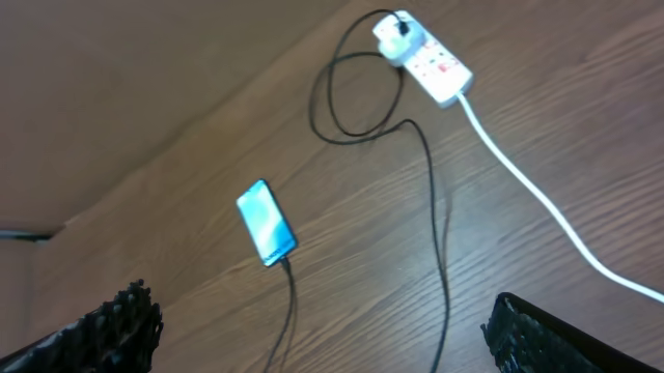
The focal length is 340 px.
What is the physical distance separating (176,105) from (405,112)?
0.507 m

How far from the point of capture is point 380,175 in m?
0.546

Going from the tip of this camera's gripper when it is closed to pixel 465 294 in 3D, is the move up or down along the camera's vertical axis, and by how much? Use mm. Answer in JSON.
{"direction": "down", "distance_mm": 111}

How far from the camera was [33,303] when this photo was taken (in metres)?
0.927

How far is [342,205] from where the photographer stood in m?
0.564

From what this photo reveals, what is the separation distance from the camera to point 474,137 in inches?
19.41

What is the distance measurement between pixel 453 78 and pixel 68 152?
32.34 inches

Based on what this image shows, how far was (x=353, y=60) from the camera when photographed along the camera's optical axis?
0.632 metres

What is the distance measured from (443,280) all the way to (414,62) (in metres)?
0.338

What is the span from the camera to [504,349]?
8.9 centimetres

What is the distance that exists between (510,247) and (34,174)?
0.994 m

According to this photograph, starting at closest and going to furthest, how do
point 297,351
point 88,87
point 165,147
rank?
point 297,351, point 88,87, point 165,147

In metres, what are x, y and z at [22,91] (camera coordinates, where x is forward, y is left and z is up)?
(0.602, 0.553, 0.169)

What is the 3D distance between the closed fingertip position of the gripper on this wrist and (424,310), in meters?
0.416

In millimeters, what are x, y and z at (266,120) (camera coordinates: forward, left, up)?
(698, 130, 133)

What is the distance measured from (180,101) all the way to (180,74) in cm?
7.4

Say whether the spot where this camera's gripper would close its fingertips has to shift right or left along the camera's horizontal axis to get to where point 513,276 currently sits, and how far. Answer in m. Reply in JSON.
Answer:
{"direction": "right", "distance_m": 0.235}

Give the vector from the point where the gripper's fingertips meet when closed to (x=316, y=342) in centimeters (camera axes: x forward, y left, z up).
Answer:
(42.8, 1.9, -21.1)

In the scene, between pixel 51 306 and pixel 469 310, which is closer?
pixel 469 310

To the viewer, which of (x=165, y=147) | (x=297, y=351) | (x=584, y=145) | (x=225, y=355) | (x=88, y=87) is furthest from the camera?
(x=165, y=147)

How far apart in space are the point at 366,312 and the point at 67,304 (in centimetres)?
81.4

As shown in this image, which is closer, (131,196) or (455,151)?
(455,151)

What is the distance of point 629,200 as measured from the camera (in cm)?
39.3

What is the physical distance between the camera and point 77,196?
893 mm

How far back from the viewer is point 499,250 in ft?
1.445

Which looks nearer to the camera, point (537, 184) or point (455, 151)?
point (537, 184)

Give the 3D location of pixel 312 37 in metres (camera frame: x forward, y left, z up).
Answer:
(0.697, 0.034, 0.306)
